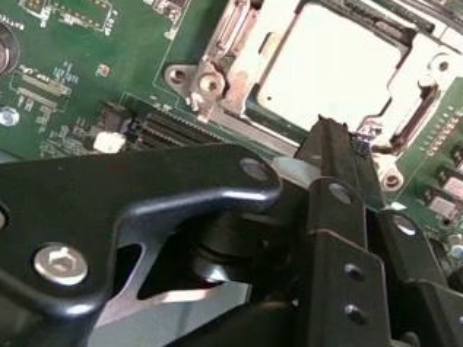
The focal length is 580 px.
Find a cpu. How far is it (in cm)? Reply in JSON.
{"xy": [343, 64], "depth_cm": 20.4}
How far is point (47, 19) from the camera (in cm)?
20.5
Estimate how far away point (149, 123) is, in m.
0.219
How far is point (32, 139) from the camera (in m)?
0.230
